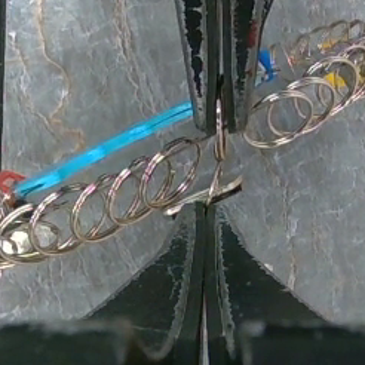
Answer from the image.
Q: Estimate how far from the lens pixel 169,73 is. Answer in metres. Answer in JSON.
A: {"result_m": 0.323}
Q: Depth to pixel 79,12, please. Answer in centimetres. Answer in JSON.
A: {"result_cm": 31.1}
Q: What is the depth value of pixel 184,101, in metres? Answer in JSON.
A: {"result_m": 0.322}
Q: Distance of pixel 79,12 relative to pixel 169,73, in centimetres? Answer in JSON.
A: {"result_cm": 5.9}
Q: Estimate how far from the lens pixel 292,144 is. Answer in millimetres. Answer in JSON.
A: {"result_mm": 339}
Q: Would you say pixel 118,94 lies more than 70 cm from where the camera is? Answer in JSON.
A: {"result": false}
